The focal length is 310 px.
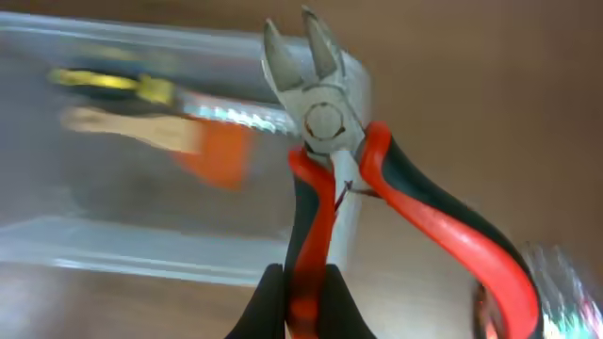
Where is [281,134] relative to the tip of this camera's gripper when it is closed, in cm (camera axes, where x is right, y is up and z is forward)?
(-1.9, 7.2, 24.0)

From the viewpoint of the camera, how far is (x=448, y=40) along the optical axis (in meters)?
0.341

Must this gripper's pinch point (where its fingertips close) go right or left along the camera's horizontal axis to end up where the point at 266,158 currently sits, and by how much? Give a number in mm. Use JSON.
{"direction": "left", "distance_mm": 35}

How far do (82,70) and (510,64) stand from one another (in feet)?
1.569

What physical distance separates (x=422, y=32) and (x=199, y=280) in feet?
1.208

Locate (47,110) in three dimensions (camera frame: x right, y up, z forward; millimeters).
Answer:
(-278, 64, 335)

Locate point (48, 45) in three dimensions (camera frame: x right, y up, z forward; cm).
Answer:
(-28.0, 13.7, 33.9)

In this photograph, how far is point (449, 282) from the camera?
0.329 m

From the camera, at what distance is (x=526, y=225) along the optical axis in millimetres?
332

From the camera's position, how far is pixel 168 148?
0.323 meters

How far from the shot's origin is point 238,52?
34.0cm

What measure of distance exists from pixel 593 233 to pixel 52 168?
597 millimetres

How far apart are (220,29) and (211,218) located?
0.691ft

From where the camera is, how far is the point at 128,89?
0.334m

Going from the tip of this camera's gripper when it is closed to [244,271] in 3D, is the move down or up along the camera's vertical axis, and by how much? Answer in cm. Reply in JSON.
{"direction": "down", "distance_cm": 7.6}

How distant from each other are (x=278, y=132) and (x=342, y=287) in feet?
0.886

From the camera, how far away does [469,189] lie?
1.095 feet

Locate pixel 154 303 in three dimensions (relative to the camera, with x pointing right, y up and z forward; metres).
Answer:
(-0.156, -0.146, 0.327)

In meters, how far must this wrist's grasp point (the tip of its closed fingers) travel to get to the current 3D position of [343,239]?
0.245

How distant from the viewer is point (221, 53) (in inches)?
13.36

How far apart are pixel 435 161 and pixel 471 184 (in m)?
0.047

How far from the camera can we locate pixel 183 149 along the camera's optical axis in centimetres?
32.4
